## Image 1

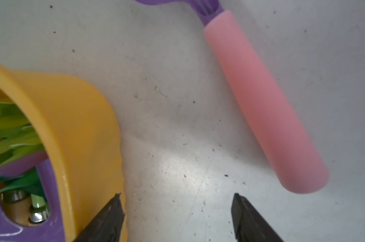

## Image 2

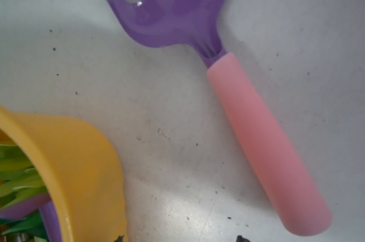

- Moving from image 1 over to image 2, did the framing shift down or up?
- Up
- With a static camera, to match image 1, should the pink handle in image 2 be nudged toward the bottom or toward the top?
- Toward the top
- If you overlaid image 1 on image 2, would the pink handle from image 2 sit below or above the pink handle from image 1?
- Below
